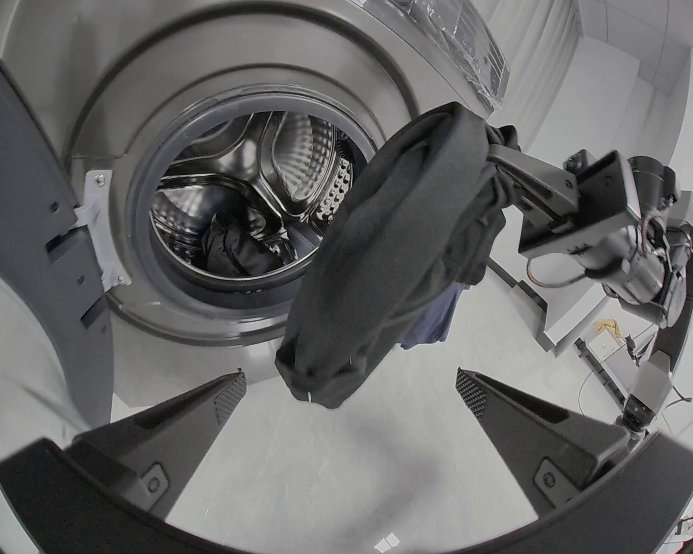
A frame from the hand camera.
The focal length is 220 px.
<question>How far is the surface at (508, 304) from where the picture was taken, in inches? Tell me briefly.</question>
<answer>Estimated at 65.4 in.</answer>
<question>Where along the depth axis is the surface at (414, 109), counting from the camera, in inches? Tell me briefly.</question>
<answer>It's 8.6 in away.</answer>
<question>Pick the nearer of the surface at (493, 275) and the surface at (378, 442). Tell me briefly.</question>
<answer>The surface at (378, 442) sits closer.</answer>
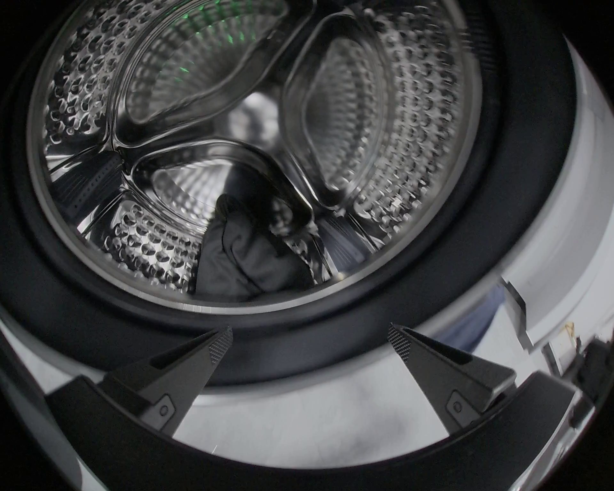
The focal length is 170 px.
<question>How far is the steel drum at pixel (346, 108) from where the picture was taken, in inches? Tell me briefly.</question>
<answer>Estimated at 9.5 in.</answer>
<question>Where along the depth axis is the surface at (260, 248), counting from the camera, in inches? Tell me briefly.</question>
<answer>It's 9.1 in away.</answer>
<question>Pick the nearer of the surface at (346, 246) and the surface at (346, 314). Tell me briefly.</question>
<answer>The surface at (346, 314) sits closer.</answer>
